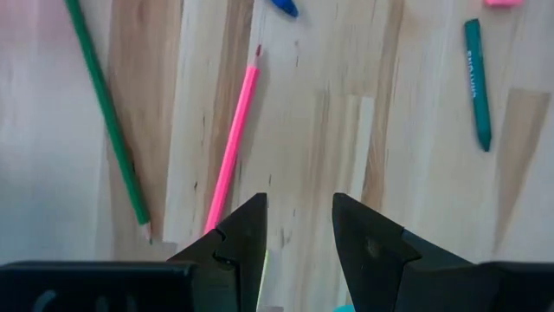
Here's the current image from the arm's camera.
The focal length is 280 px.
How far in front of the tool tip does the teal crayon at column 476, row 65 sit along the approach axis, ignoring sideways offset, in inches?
4.1 inches.
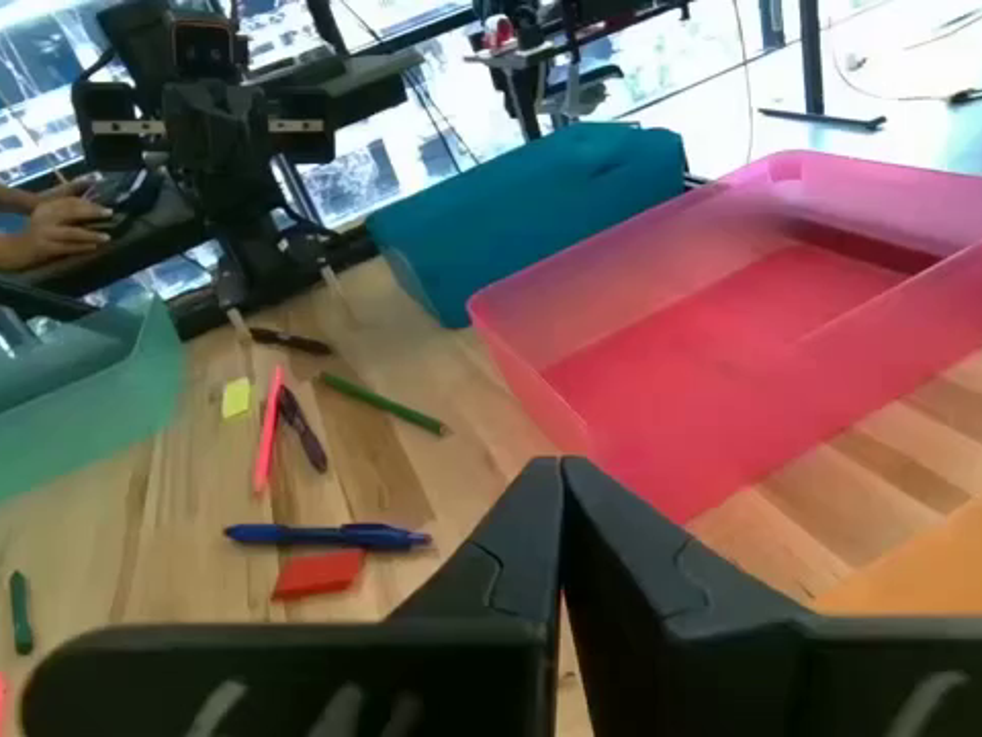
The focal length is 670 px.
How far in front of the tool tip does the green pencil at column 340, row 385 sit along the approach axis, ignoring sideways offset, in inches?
14.8 inches.
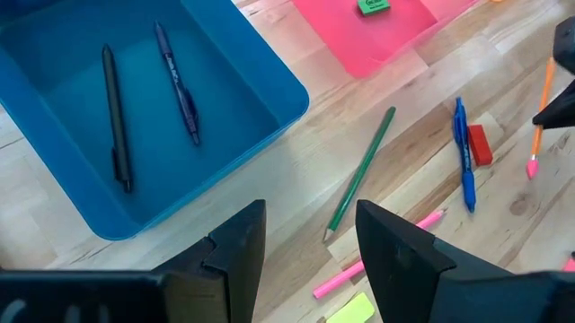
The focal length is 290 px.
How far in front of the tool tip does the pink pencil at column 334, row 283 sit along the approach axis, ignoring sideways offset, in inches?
4.8 inches.
